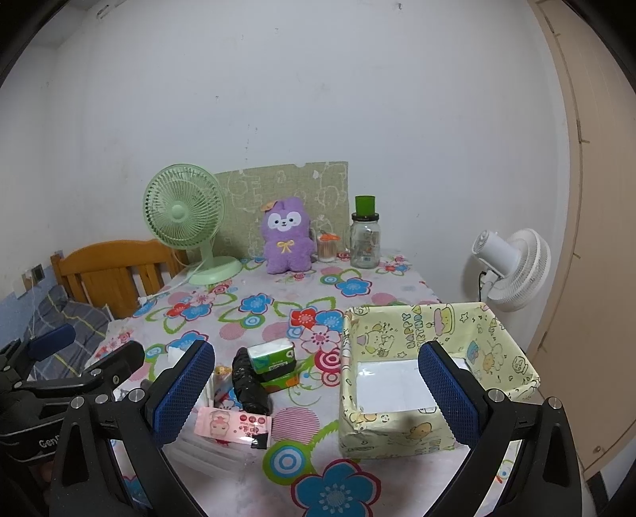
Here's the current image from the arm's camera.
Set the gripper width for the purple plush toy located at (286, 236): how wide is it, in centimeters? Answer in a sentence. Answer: The span of the purple plush toy located at (286, 236) from edge to edge is 12.5 cm.
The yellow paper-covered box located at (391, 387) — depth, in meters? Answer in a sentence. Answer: The yellow paper-covered box located at (391, 387) sits 0.280 m from the camera.
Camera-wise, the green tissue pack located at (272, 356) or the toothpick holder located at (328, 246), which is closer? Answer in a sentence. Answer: When the green tissue pack located at (272, 356) and the toothpick holder located at (328, 246) are compared by distance to the camera, the closer is the green tissue pack.
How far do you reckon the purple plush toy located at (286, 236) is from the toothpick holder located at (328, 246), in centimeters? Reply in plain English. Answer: Straight-line distance, the purple plush toy located at (286, 236) to the toothpick holder located at (328, 246): 12.3 cm.
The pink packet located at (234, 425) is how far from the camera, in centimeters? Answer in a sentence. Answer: The camera is separated from the pink packet located at (234, 425) by 23.1 cm.
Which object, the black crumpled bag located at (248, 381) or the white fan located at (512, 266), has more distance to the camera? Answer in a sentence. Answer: Of the black crumpled bag located at (248, 381) and the white fan located at (512, 266), the camera is farther from the white fan.
